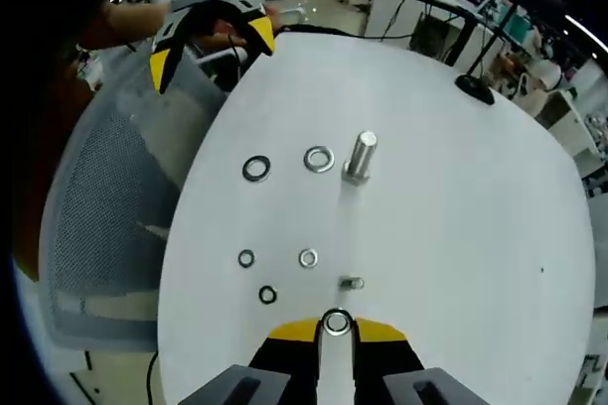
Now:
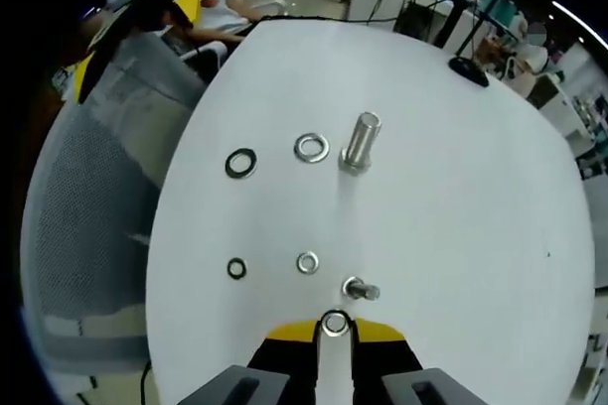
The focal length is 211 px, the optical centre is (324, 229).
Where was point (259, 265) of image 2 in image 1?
[267, 259]
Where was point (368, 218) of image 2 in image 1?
[365, 223]
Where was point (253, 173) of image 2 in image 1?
[267, 177]
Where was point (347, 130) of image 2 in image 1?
[349, 145]
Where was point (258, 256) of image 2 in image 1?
[267, 251]
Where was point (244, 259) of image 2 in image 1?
[254, 251]
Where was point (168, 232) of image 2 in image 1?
[186, 226]
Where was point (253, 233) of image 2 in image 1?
[264, 231]
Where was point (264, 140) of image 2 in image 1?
[277, 149]
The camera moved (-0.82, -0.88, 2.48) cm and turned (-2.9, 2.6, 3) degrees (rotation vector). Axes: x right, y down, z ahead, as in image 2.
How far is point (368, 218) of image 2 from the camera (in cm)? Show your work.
Same point in image 1: (365, 223)
Lens distortion: small
Without the rotation = (365, 223) rotated by (2.9, -2.6, -3) degrees = (355, 210)
Parallax in x = 355 - 368 = -13 px
Pixels from centre = 355 - 324 = 31 px
Depth = (focal length * move right - pixels from centre * move ahead) / parallax = (211 * (-0.82) - 31 * 2.48) / (-13) = (-173.02 - 76.88) / (-13) = -249.9 / (-13) = 19.2 cm
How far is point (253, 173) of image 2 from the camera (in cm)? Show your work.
Same point in image 1: (267, 177)
Lens distortion: small
Without the rotation = (267, 177) rotated by (2.9, -2.6, -3) degrees = (253, 168)
Parallax in y = 168 - 173 = -5 px, too small to triangulate
Estimated depth ~ 19.1 cm
